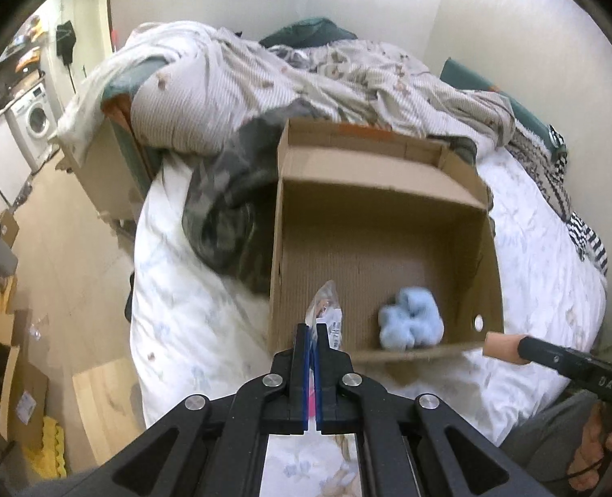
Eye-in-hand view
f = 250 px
- What's the camera depth reading for the packet at (x=327, y=313)? Reply in plain English.
- Depth: 14.6 cm.
- From the camera, how far is the surface at (x=158, y=143)? Reply in plain English.
- That's 40.6 cm.
- How far is the surface at (x=433, y=68) from me, looking through this camera? Reply in plain English.
- Around 122.5 cm.
- How far away from the viewer does the surface at (x=246, y=473) sit? Reply in plain English.
- 3.8 cm from the camera.
- The surface at (x=269, y=332) and the packet at (x=327, y=313): distance? Reply in plain English.
- Approximately 8.3 cm.
- In terms of distance from the camera, does the surface at (x=398, y=73) exceed the surface at (x=261, y=154)? (Y/N)
- Y
- What is the distance between the camera and the surface at (x=269, y=332)? Reply in plain English.
- 20.8 cm, roughly.
- Any idea how far the surface at (x=398, y=73) is from the surface at (x=433, y=68)? Reply in plain English.
- Just about 90.2 cm.
